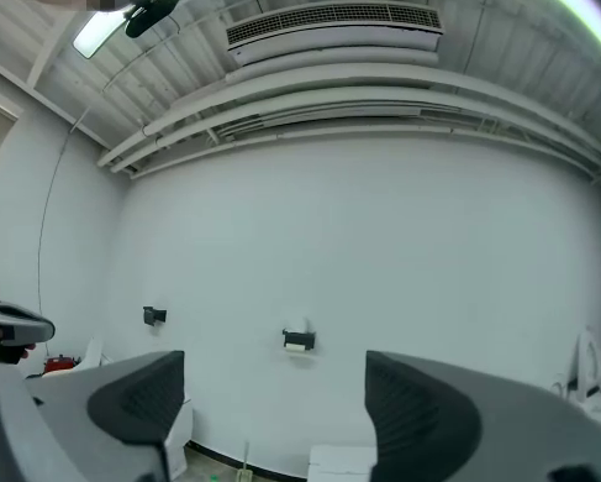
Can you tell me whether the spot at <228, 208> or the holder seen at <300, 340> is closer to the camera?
The holder seen at <300, 340>, it seems.

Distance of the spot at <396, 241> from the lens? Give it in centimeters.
Close to 101.8 centimeters.

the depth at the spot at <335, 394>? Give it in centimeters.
Approximately 80.3 centimeters.

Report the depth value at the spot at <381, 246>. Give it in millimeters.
Maybe 1024 millimeters.

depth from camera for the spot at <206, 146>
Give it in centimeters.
The depth is 156.6 centimeters.

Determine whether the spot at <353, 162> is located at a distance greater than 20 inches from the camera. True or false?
True.

